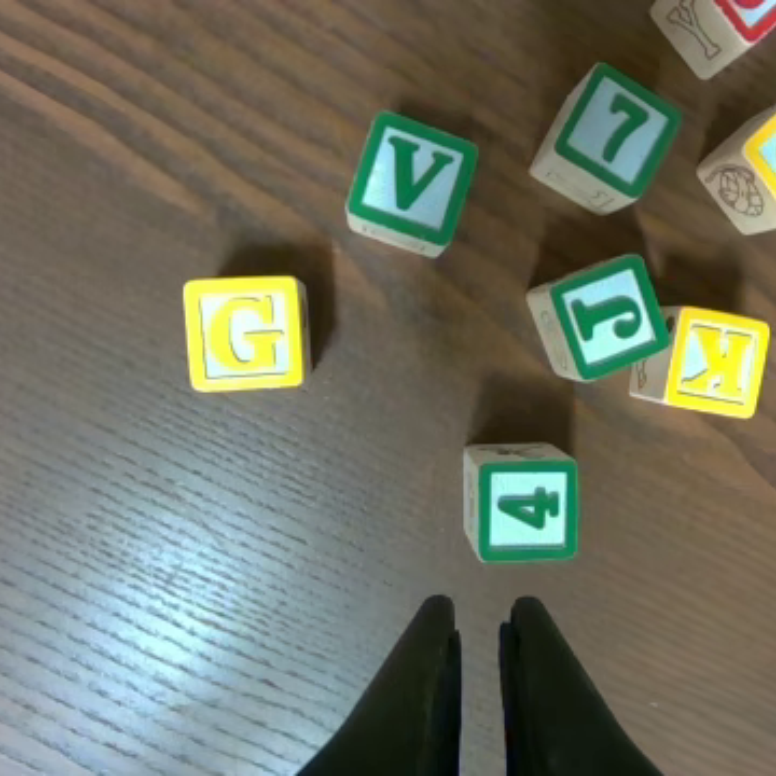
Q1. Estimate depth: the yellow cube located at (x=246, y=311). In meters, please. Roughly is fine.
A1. I'd estimate 0.19 meters.

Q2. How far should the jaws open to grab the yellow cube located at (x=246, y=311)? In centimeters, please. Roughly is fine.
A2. roughly 3 centimeters

